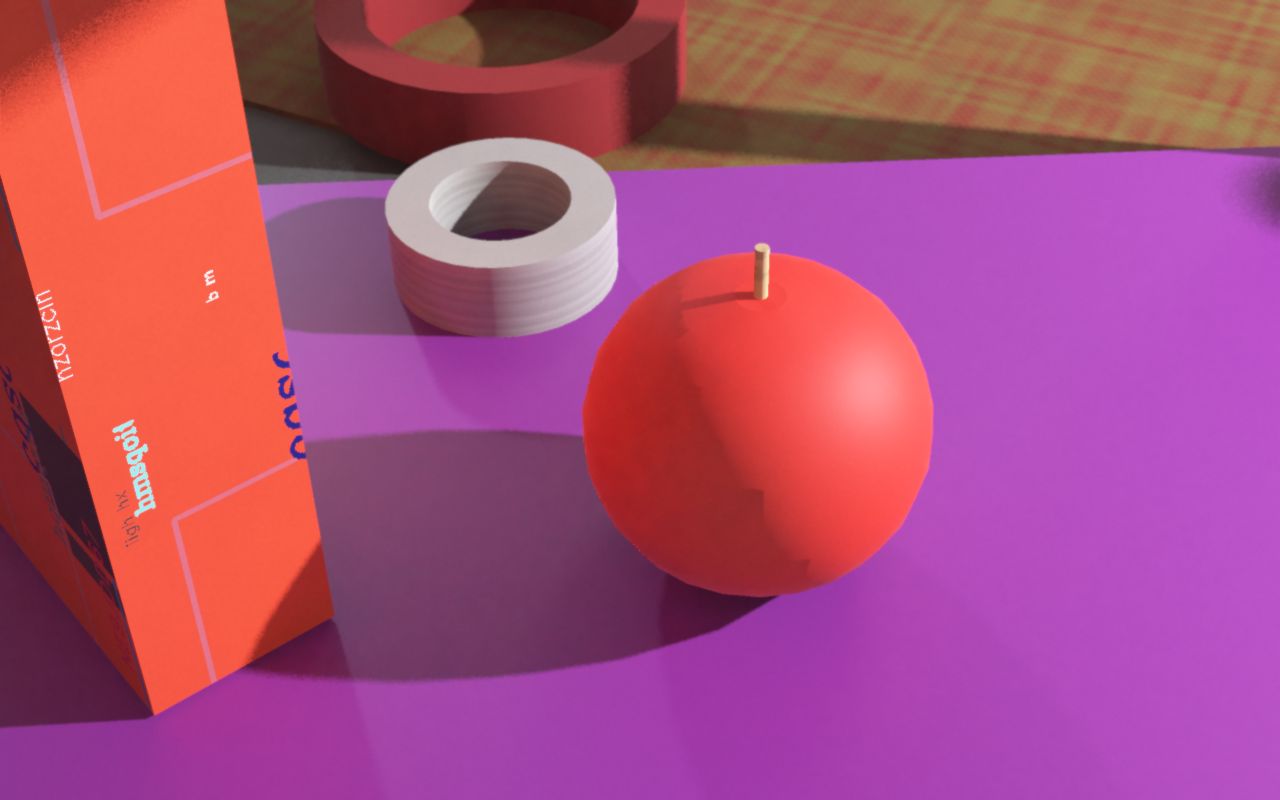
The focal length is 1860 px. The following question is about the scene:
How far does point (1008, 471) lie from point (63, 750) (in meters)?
0.188

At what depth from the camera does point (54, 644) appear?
13.50 inches

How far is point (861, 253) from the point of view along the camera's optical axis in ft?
1.418

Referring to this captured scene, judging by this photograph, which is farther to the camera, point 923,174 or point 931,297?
point 923,174

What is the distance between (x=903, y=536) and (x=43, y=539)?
162mm

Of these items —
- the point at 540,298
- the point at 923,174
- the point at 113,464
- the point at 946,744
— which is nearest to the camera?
the point at 113,464

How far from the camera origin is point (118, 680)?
33.6 centimetres

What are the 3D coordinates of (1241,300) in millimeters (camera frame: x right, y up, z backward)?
(135, 22, -416)

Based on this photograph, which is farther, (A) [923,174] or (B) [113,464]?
(A) [923,174]

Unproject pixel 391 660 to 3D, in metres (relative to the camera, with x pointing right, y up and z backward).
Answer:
(-0.045, -0.047, -0.338)

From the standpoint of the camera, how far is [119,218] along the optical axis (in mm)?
271

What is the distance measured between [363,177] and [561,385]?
0.118 m

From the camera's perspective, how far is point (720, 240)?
1.435 ft

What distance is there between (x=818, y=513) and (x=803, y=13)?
0.266 metres

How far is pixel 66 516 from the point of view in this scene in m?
0.315

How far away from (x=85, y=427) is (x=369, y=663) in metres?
0.077

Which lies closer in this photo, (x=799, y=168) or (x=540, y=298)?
(x=540, y=298)

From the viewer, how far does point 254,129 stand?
1.658 ft

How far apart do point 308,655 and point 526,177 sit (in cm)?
13.9

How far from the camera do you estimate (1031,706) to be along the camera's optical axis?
32.7 centimetres

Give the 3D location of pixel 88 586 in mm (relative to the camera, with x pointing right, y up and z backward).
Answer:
(-97, -33, -326)

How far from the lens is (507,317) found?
40.7 centimetres

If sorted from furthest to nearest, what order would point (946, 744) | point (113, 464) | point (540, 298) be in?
point (540, 298) > point (946, 744) > point (113, 464)
